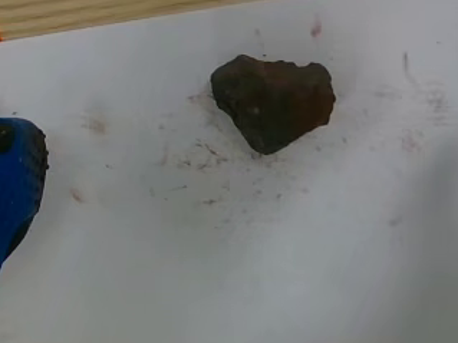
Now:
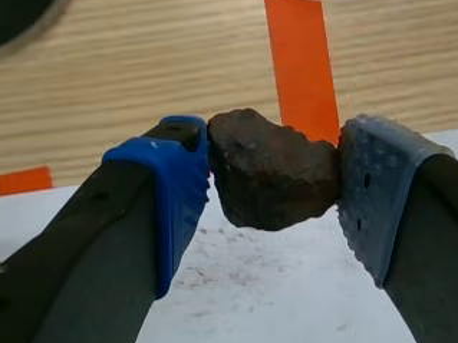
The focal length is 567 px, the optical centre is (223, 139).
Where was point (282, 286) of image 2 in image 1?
[315, 175]
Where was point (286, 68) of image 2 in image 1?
out of view
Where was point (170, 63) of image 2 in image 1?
out of view
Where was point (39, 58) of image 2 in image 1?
out of view
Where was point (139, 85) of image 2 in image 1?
out of view
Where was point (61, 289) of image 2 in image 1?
on the gripper
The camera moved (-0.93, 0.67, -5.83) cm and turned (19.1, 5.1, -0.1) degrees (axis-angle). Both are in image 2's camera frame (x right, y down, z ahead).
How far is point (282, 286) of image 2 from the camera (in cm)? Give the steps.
Match in image 1: (315, 175)
Lens distortion: small
With the camera's turn undone = (315, 175) rotated by (-19.1, -5.1, 0.1) degrees = (268, 375)
Shift in y = 375 - 286 = 89 px
Pixels from centre = 375 - 139 = 236 px
Depth = (focal length * move down - pixels from centre * move ahead) / shift = (567 * 0.67 - 236 * (-5.83)) / 89 = (379.89 - (-1375.88)) / 89 = 1755.77 / 89 = 19.7 cm
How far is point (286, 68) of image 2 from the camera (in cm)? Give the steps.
Match in image 1: out of view, so can't triangulate
Estimated depth: about 20.0 cm
